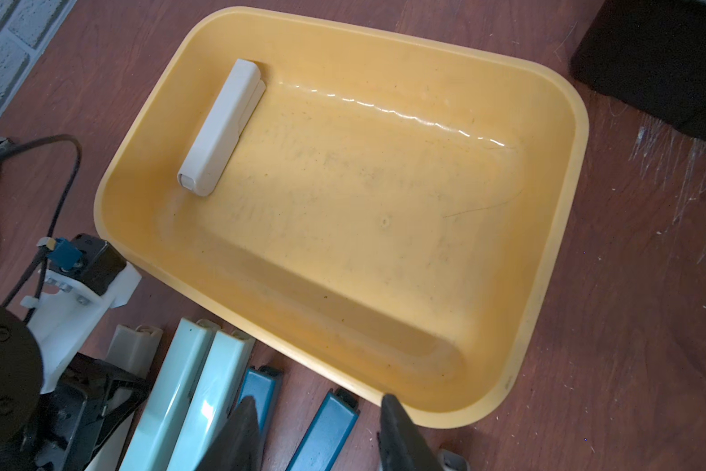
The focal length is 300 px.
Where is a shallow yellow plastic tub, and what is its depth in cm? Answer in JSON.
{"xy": [369, 242], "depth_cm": 27.8}
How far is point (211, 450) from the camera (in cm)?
7.2
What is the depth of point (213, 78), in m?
0.328
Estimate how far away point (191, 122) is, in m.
0.323
